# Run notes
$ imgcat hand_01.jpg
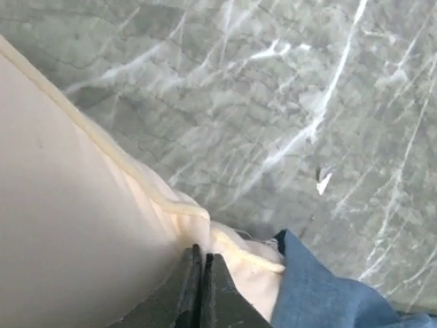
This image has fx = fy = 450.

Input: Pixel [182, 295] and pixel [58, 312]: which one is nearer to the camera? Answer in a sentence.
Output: Pixel [182, 295] sits closer.
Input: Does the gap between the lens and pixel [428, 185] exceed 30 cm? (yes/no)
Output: yes
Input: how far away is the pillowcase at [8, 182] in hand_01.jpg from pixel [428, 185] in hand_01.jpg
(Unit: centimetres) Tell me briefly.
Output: About 32.7 cm apart.
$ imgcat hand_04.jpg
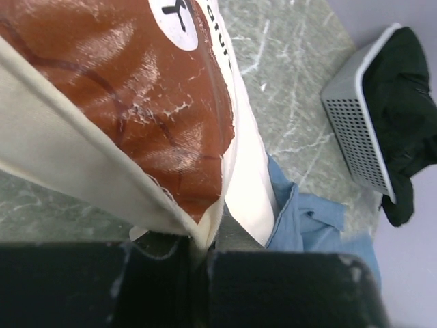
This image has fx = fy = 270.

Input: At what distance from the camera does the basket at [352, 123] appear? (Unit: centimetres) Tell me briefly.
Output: Roughly 55.7 cm.
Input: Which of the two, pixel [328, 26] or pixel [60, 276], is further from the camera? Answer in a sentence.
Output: The more distant is pixel [328, 26].
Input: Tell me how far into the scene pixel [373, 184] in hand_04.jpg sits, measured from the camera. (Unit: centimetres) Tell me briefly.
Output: Close to 63.5 cm.
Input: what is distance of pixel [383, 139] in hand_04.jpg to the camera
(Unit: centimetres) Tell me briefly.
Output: Roughly 53.7 cm from the viewpoint.
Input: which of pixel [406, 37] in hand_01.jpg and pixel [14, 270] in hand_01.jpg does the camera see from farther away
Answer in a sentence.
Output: I think pixel [406, 37] in hand_01.jpg.
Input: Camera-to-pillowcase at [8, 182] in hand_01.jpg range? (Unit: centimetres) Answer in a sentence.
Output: It's roughly 15.5 cm from the lens.
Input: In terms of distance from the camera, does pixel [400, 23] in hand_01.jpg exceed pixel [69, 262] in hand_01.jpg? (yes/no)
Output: yes
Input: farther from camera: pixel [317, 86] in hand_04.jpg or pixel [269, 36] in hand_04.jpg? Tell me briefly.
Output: Farther: pixel [317, 86] in hand_04.jpg
